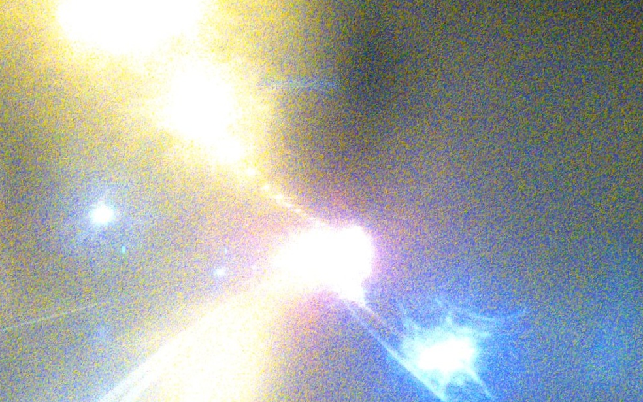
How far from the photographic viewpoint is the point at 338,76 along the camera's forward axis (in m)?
22.9

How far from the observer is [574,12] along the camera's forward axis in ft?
40.0

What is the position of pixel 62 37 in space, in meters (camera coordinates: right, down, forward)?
(-4.47, -2.68, 18.19)

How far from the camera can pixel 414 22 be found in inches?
679

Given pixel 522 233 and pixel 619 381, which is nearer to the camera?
pixel 619 381

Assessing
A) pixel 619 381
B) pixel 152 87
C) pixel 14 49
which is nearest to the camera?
pixel 619 381

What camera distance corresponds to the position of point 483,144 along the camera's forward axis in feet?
61.3

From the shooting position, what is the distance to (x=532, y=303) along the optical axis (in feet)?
49.5

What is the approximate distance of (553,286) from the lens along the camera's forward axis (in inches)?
557

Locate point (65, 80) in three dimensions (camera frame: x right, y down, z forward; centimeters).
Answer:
(-558, -248, 2288)

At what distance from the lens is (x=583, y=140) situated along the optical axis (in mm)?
12710

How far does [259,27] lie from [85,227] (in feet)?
93.1

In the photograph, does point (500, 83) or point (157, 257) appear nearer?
point (500, 83)

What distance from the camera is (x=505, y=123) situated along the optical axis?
1657 cm

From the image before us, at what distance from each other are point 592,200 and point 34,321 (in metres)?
13.3

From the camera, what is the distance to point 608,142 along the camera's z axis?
11952 mm

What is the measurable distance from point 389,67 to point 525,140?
255 inches

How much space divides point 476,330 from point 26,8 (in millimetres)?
9052

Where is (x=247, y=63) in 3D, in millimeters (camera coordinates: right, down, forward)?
(-1508, -2648, 21467)

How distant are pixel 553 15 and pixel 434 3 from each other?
318cm

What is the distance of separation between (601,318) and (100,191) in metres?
35.1

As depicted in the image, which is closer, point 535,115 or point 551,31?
point 551,31

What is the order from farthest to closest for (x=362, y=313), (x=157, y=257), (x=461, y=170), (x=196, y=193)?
1. (x=196, y=193)
2. (x=157, y=257)
3. (x=362, y=313)
4. (x=461, y=170)
